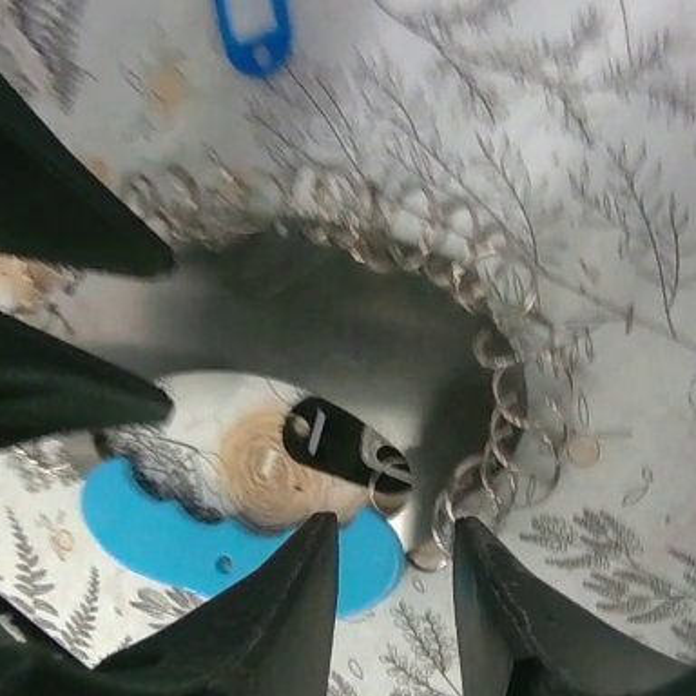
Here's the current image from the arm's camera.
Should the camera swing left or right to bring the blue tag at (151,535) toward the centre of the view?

Left.

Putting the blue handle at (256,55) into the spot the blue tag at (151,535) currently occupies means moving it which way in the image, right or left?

Left.

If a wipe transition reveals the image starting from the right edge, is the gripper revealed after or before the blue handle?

Before.

